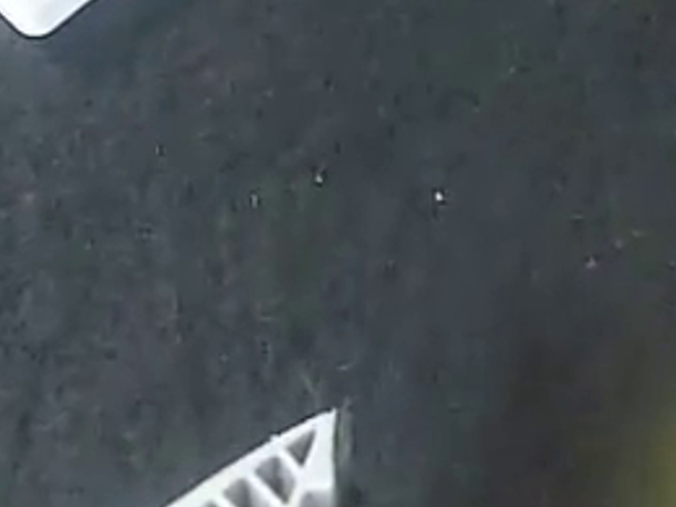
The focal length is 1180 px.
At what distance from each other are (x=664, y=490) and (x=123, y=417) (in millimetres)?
83

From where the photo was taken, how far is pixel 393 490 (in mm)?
178

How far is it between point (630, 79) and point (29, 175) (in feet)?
0.33

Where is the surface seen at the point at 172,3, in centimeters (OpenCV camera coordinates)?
(-2.8, -4.2, 20.6)

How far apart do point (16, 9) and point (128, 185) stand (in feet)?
0.11

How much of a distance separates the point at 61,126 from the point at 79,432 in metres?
0.05

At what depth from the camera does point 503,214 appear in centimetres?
19.0

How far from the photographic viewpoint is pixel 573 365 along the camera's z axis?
0.596 feet

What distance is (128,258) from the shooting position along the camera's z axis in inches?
7.55

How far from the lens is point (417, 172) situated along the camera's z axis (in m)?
0.19

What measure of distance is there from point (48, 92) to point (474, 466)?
0.09m

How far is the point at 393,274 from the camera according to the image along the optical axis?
0.617ft

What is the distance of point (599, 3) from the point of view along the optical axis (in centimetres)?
20.1

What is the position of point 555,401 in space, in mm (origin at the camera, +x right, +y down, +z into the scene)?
(34, 23, 180)

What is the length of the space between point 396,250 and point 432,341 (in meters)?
0.02

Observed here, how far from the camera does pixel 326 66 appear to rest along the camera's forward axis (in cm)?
20.0

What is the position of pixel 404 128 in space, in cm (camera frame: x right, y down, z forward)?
(1.1, -2.1, 19.6)

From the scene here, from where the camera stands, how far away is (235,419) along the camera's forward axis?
182 mm
